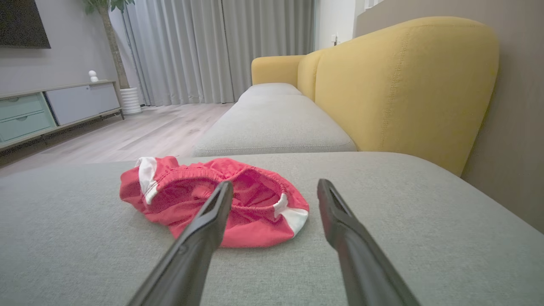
Is the surface at [68, 123] nearer to the camera than the yellow sofa at [403, 85], or the other way round?
Answer: The yellow sofa at [403, 85] is closest.
Is the surface at [481, 117] nearer to the camera than the surface at [154, 43], or the other way round?
Answer: The surface at [481, 117] is closest.
Is the surface at [405, 78] nearer to the camera than the surface at [365, 122], or the other way round?
Answer: The surface at [405, 78] is closest.
Depth to the surface at [450, 134], please.
Answer: It's 0.576 m away.
Report the depth value at the surface at [392, 89].
Answer: Around 0.553 m.
